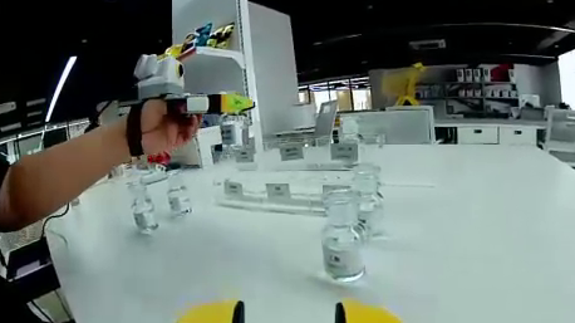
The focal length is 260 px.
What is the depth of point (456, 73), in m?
4.854
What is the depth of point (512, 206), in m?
0.332
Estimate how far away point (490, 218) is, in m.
0.316
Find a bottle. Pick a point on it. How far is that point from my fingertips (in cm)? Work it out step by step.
Where the fingertips would meet: at (315, 283), depth: about 12.8 cm
Bottle: at (342, 243), depth: about 24.0 cm
Forward = object depth - fingertip depth = 24.0 - 12.8 = 11.2 cm
Right of the fingertips: about 3.5 cm
Down from the fingertips: about 0.8 cm
Total distance = sqrt(forward^2 + right^2 + down^2) = sqrt(11.2^2 + 3.5^2 + 0.8^2) = 11.8 cm
